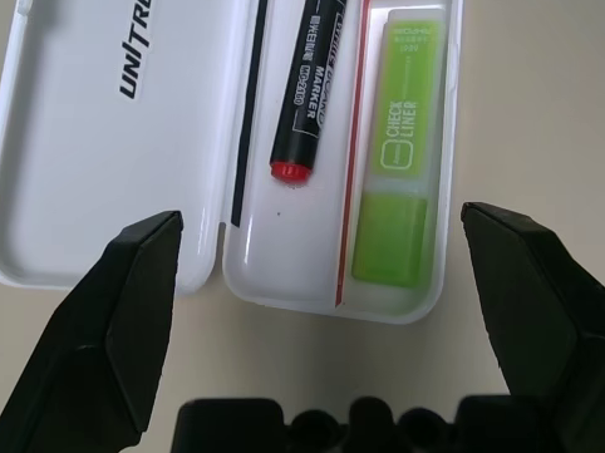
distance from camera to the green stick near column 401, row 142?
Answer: 189 mm
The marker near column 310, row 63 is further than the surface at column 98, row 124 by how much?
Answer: 27 mm
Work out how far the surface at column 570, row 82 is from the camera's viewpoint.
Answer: 191 mm
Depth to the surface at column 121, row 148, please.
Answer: 178 mm
